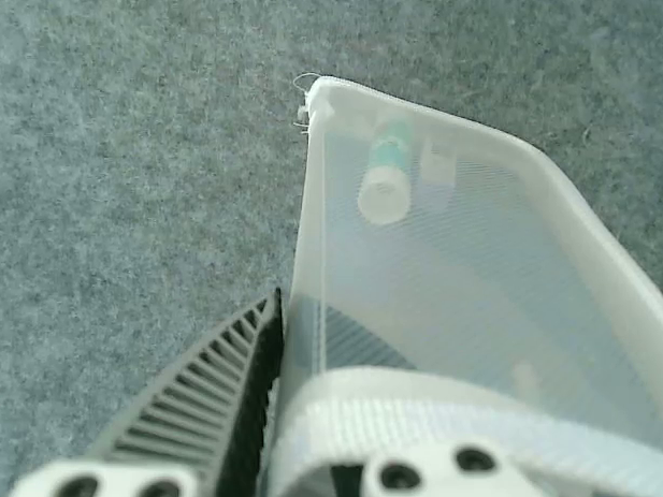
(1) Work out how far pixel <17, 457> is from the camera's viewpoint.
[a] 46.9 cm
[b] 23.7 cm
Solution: b
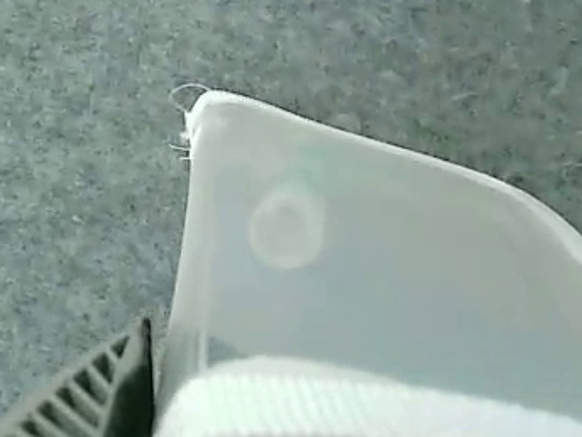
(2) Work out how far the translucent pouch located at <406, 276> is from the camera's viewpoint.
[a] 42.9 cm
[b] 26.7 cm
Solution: b
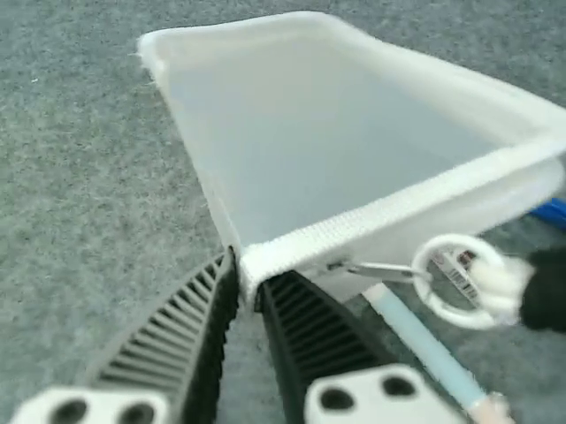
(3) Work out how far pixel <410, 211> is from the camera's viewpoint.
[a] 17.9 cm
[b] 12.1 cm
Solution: b
